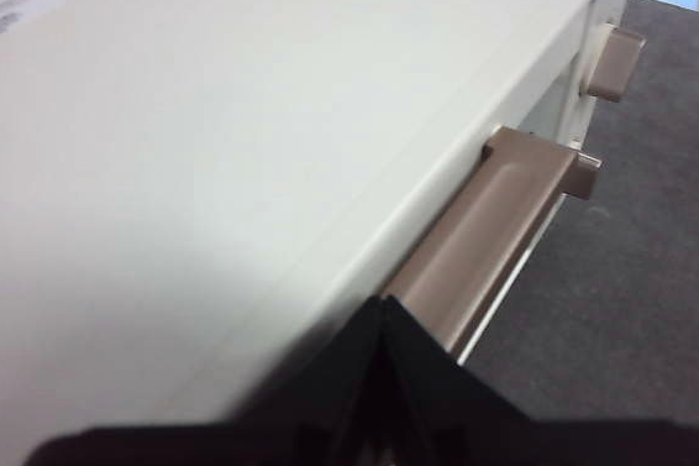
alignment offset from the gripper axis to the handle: Right by 2.9 centimetres, then up by 0.6 centimetres
